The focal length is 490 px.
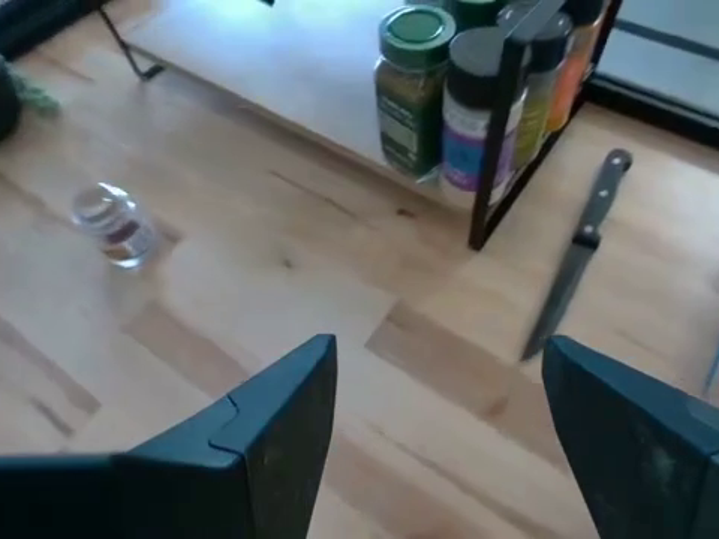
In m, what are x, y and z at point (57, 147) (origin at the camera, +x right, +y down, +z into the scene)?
(-0.286, -0.116, 0.481)

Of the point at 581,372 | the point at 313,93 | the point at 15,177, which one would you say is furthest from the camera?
the point at 15,177

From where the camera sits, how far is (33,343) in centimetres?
37.3

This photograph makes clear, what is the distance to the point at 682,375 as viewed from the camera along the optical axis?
305 millimetres

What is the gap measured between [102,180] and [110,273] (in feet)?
0.345

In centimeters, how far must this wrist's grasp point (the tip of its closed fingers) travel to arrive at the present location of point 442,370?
22.7

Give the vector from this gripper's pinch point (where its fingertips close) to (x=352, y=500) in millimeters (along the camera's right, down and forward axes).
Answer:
(-23, 121, 184)

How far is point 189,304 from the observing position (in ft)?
1.232

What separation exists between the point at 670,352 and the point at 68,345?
428 millimetres

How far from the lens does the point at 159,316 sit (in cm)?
37.3

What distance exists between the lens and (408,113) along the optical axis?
12.01 inches

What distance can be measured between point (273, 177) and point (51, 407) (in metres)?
0.238

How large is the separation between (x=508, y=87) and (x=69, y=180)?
1.313 feet

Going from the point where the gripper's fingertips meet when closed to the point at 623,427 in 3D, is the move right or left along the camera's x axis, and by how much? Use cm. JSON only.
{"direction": "right", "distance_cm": 2.2}

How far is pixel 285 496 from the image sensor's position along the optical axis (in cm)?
7.3

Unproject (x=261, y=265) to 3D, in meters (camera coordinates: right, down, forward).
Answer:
(-0.076, -0.003, 0.387)

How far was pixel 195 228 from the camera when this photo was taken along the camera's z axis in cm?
41.3

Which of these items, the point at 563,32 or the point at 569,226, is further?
the point at 569,226

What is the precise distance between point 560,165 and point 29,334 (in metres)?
0.443

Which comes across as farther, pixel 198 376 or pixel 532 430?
pixel 198 376

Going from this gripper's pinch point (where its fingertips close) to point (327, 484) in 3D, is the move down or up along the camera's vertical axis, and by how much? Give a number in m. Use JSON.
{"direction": "down", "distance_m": 0.113}

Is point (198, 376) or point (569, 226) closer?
point (198, 376)

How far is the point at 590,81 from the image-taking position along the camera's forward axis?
1.413 feet

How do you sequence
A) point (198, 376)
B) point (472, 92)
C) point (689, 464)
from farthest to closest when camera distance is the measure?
point (198, 376), point (472, 92), point (689, 464)

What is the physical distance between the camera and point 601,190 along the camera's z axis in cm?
37.9

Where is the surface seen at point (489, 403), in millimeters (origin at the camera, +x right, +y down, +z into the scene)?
(85, 88, 311)

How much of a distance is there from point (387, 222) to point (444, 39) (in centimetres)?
15.8
